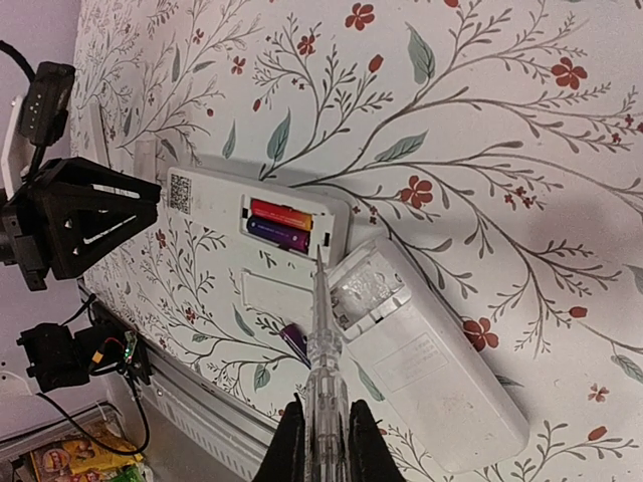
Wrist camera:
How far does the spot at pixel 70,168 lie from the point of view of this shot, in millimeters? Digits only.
206

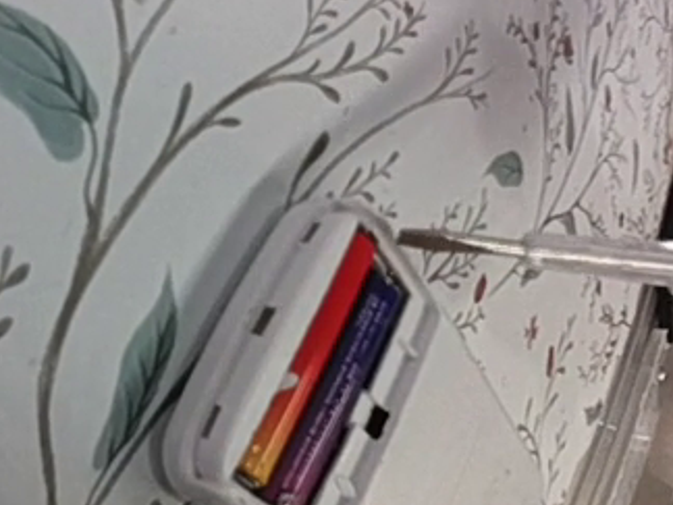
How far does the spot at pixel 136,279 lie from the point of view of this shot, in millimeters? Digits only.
95

